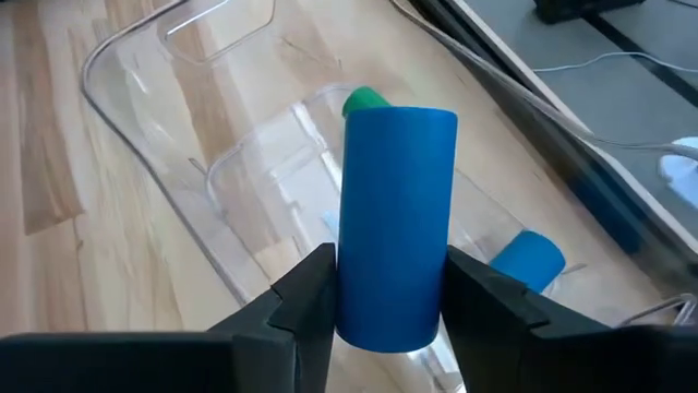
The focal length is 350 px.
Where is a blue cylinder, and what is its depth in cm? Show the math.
Position in the image: (398, 218)
Opposite edges: (383, 351), (400, 107)
Span in pixels = sqrt((400 - 383)**2 + (351 - 107)**2) = 245 px
Actual span ~ 6.2 cm
Distance = focal length * actual span / span in pixels = 350 * 6.2 / 245 = 8.9 cm
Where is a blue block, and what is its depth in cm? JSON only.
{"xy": [527, 260], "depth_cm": 19.4}
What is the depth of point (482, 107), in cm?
28.1
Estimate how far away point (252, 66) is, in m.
0.309
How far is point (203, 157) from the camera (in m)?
0.269
